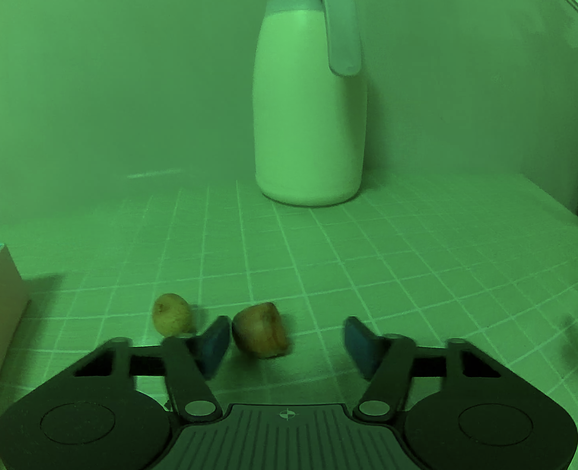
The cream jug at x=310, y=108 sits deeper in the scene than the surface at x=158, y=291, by 5.9 cm.
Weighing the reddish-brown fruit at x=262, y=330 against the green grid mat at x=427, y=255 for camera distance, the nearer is the reddish-brown fruit.
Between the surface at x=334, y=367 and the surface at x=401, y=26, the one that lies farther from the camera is the surface at x=401, y=26.
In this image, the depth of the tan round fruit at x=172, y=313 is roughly 15.8 cm.
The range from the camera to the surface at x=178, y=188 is 38.7 cm.
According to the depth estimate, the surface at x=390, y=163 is 45.7 cm from the camera.
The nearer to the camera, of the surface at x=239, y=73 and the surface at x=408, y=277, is the surface at x=408, y=277.
